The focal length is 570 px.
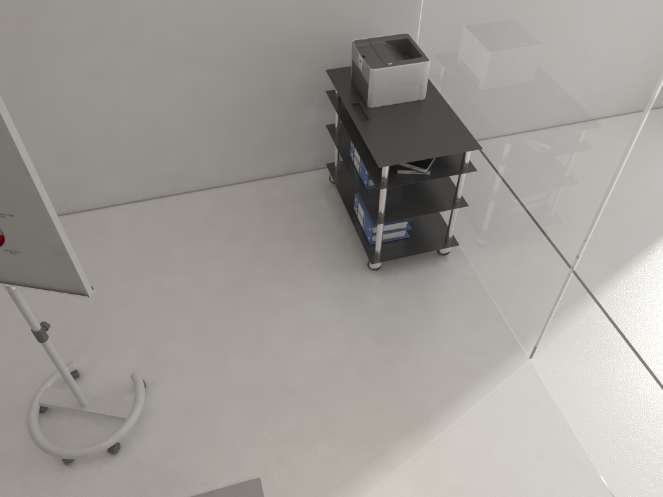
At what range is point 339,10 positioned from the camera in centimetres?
338

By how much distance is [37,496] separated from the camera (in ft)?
8.48

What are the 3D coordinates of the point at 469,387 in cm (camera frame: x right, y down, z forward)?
(71, 72, 297)

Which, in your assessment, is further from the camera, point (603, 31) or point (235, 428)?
point (235, 428)

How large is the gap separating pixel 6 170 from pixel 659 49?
204 centimetres

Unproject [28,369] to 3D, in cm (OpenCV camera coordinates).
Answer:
(-160, 64, 304)

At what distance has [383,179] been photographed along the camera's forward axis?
2978 millimetres

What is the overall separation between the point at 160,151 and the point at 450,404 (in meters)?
2.36

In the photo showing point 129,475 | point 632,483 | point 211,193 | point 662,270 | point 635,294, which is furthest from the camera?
point 211,193

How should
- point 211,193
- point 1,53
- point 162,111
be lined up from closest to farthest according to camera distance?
point 1,53 < point 162,111 < point 211,193

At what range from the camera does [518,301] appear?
121 inches

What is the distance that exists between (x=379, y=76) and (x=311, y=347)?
1.51 m

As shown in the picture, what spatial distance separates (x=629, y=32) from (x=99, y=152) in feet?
9.75

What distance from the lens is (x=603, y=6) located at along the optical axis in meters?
2.04

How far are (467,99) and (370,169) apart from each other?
0.68 m

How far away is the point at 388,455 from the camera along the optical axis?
2.72m

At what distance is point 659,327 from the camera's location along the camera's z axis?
2095 mm

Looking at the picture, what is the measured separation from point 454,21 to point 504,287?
148 cm

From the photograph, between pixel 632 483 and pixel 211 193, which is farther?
pixel 211 193

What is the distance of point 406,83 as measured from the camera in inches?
124

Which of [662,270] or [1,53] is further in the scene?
[1,53]

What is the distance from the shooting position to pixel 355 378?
3004 mm

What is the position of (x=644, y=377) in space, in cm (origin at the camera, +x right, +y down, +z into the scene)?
(121, 50, 223)
